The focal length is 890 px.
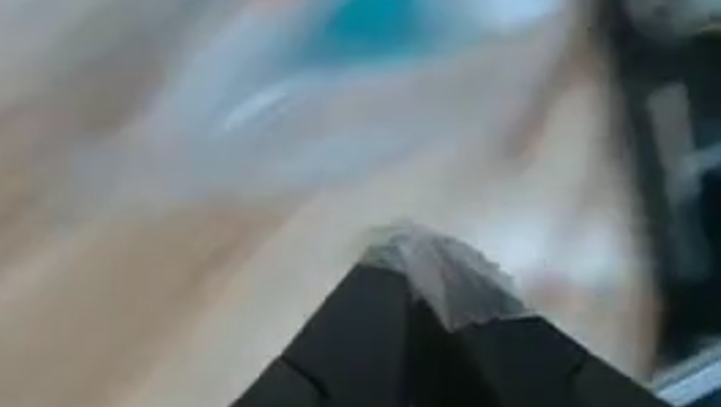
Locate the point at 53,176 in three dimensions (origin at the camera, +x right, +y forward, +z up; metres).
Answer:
(-0.072, 0.205, 0.007)

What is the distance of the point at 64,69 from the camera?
209 mm

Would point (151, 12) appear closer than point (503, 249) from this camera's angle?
Yes

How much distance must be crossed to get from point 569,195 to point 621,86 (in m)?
0.142

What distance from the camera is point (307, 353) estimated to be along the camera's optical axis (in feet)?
0.250

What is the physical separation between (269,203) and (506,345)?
0.668 ft

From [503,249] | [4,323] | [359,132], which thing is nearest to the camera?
[4,323]

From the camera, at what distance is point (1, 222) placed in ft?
0.633

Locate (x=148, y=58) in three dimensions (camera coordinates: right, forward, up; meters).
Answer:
(-0.057, 0.234, 0.039)

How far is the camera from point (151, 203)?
233 millimetres

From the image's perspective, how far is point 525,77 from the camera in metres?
0.489

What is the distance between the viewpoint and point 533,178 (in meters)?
0.486

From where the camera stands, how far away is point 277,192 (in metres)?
0.283

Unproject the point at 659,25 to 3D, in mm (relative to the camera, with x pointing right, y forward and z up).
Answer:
(207, 611, 124)

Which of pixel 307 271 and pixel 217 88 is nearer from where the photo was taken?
pixel 217 88

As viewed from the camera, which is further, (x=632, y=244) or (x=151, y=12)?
(x=632, y=244)

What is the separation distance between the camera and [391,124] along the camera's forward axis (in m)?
0.352

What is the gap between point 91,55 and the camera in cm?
21.7

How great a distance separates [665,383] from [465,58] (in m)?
0.345

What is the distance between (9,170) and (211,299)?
7.6 centimetres

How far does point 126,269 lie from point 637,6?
0.482 m

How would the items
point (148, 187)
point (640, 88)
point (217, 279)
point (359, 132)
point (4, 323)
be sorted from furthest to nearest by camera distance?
point (640, 88) → point (359, 132) → point (217, 279) → point (148, 187) → point (4, 323)
